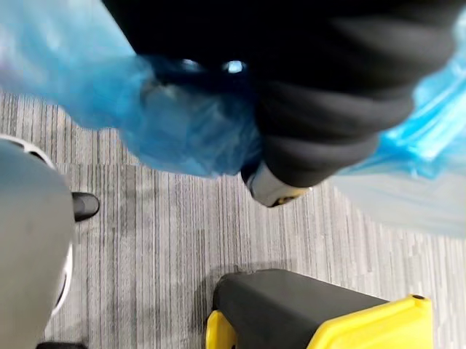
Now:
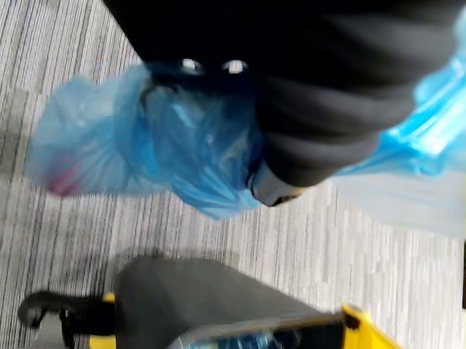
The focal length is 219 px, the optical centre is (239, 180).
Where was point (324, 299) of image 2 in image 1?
[371, 286]
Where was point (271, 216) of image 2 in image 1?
[316, 224]
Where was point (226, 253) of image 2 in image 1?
[287, 260]
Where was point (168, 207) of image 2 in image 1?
[239, 233]
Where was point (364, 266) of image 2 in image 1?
[402, 251]
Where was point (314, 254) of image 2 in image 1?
[356, 248]
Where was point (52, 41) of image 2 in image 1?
hidden
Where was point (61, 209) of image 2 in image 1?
[172, 249]
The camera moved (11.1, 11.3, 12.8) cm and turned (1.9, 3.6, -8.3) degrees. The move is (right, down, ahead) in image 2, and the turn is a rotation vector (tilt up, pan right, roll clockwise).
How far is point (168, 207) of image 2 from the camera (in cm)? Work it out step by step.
Same point in image 1: (239, 233)
Lens distortion: small
With the camera's turn undone = (239, 233) rotated by (-1.9, -3.6, 8.3) degrees = (217, 239)
Parallax in x = 217 - 168 = 49 px
Pixels from centre = 217 - 239 = -22 px
Depth = (focal length × move right - pixels from centre × move ahead) / parallax = (219 × 11.1 - (-22) × 12.8) / 49 = (2430.9 - (-281.6)) / 49 = 2712.5 / 49 = 55.4 cm
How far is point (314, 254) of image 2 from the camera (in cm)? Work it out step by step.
Same point in image 1: (356, 248)
Lens distortion: small
With the camera's turn undone = (356, 248) rotated by (-1.9, -3.6, 8.3) degrees = (329, 269)
Parallax in x = 329 - 314 = 15 px
Pixels from centre = 329 - 239 = 90 px
Depth = (focal length × move right - pixels from centre × move ahead) / parallax = (219 × 11.1 - 90 × 12.8) / 15 = (2430.9 - 1152) / 15 = 1278.9 / 15 = 85.3 cm
